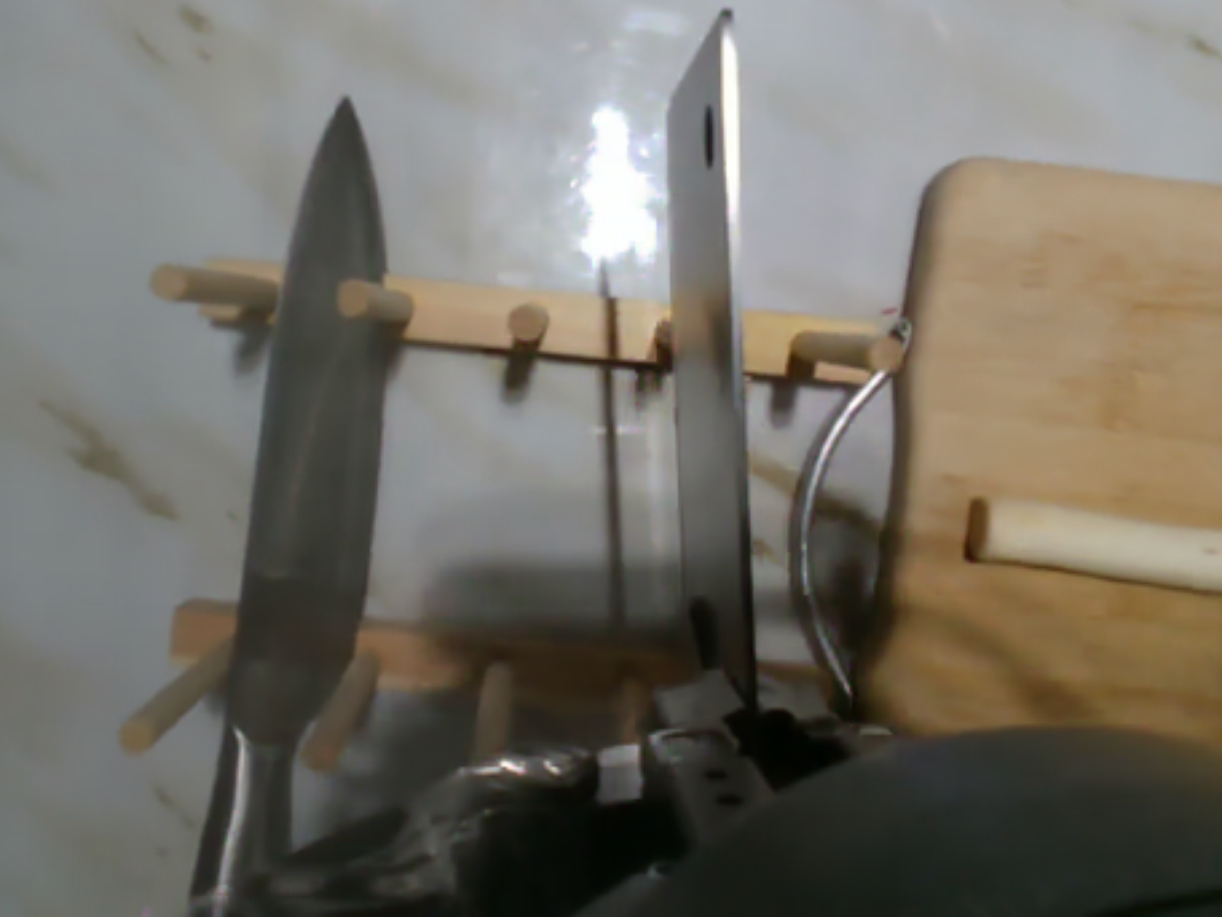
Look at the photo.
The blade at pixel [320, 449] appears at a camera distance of 36.7cm.
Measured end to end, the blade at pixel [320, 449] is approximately 18.9cm.
